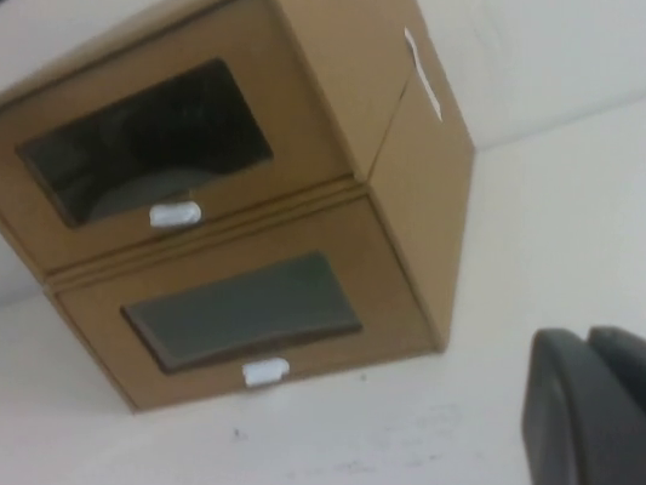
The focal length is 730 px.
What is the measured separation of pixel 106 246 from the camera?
0.543m

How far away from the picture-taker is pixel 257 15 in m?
0.427

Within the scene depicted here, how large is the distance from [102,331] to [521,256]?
344 mm

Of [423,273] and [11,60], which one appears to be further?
[11,60]

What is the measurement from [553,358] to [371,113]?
0.430 metres

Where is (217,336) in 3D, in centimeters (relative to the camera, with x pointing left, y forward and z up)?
(8.2, 57.0, -7.4)

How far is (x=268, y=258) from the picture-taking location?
517mm

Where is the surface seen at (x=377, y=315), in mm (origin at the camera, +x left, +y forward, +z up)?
(-39, 524, -52)

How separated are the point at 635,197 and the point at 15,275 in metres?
0.863

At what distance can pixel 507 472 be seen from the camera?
1.348 feet

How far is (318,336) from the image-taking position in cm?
54.7

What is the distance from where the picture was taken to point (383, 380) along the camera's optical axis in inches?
20.95

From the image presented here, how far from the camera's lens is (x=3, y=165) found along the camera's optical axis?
52.2 centimetres

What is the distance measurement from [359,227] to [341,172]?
0.135 feet

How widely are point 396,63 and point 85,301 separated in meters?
0.321

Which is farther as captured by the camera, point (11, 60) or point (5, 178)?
point (11, 60)

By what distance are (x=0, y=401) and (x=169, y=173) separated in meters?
0.443

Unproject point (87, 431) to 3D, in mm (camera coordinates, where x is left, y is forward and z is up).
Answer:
(210, 654, -169)

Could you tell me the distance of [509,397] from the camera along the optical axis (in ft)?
1.515

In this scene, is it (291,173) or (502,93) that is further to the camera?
(502,93)

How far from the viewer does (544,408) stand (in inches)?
4.11
